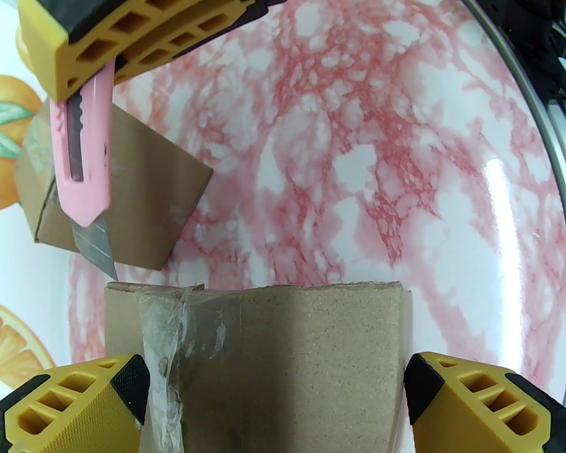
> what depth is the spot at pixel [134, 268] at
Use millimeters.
353 millimeters
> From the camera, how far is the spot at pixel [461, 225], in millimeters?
207 millimeters
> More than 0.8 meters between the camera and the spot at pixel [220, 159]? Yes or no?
No
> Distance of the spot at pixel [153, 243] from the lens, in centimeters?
29.4 centimeters
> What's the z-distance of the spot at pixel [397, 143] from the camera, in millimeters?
244 millimeters
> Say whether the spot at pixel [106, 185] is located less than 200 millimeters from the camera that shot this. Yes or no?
Yes
